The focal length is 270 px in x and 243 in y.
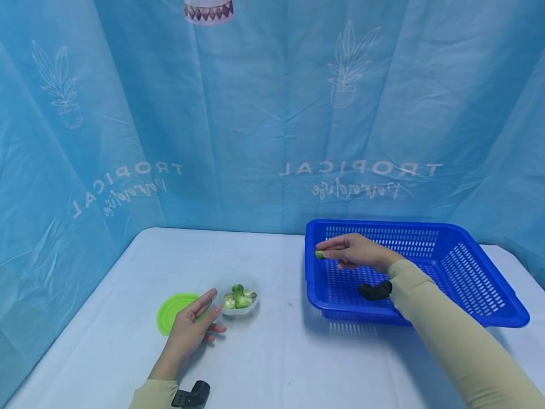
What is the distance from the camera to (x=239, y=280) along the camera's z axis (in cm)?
67.3

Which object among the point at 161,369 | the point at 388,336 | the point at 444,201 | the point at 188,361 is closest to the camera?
the point at 161,369

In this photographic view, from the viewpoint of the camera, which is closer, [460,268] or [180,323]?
[180,323]

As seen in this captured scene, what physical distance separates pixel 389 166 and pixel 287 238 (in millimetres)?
339

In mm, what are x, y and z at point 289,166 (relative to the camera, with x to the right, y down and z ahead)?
(41, -108, 696)

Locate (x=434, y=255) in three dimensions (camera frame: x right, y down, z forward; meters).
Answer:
(0.385, 0.136, 0.697)

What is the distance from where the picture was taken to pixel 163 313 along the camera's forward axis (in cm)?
57.2

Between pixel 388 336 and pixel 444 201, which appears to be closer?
pixel 388 336

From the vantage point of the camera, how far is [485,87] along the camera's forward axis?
1.863 feet

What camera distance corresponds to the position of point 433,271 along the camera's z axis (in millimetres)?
686

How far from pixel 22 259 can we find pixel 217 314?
346 mm

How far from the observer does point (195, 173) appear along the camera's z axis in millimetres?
696

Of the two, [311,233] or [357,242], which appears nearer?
[357,242]

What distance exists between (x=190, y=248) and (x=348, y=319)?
44.9 centimetres

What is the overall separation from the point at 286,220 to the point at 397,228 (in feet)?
0.921

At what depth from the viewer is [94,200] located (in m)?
0.599

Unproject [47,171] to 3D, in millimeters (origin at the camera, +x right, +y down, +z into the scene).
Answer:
(-411, -68, 467)

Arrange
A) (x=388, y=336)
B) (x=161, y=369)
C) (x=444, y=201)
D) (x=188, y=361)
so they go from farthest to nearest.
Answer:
(x=444, y=201), (x=388, y=336), (x=188, y=361), (x=161, y=369)

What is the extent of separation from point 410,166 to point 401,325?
386 millimetres

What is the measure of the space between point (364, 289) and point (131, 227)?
64.6cm

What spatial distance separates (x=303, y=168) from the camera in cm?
70.9

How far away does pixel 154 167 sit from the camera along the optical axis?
2.353 ft

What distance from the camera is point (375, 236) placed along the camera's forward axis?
0.719 m
